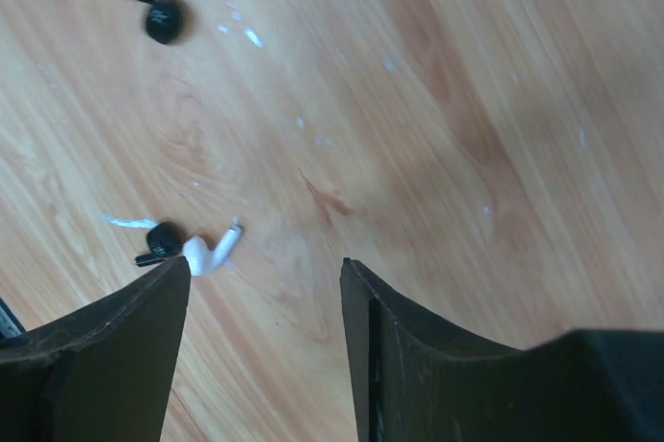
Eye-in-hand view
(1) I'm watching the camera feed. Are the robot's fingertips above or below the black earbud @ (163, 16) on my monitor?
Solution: below
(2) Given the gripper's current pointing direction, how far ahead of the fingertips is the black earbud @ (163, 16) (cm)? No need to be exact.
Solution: 8
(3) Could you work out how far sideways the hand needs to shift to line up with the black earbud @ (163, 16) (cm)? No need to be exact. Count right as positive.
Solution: -4
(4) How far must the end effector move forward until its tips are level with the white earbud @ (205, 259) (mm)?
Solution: 26
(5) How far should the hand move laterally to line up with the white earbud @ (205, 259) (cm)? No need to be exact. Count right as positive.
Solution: -3
